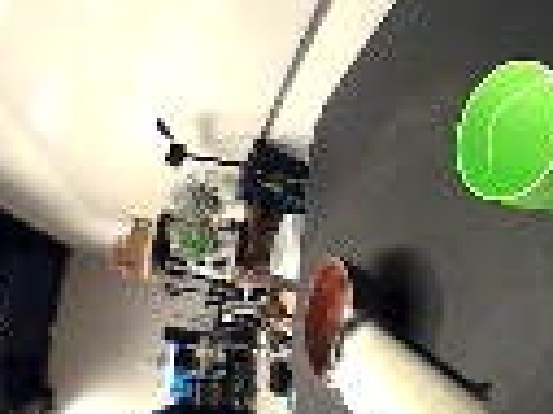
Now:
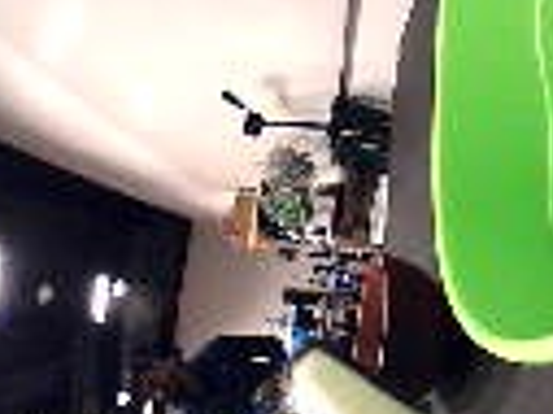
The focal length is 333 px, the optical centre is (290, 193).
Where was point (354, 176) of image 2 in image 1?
[258, 214]
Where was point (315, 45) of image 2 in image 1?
[251, 93]
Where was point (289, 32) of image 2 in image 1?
[232, 78]
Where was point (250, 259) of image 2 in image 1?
[129, 295]
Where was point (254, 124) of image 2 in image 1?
[177, 154]
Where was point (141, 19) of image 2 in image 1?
[96, 36]
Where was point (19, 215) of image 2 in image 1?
out of view
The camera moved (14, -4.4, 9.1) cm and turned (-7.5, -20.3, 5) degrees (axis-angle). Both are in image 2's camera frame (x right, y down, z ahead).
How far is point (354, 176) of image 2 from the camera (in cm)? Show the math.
Same point in image 1: (258, 214)
Lens distortion: small
Without the rotation = (258, 214) rotated by (7.5, 20.3, -5) degrees = (378, 167)
Parallax in x = 378 − 354 = 24 px
Pixels from centre = 378 − 290 = 88 px
Depth = (focal length × move right − pixels from centre × move ahead) / parallax = (333 × 14 − 88 × 9.1) / 24 = (4662 − 800.8) / 24 = 3861.2 / 24 = 160.9 cm
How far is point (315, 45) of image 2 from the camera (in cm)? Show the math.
Same point in image 1: (251, 93)
Lens distortion: too large to triangulate
Depth by eye ≈ 94.2 cm
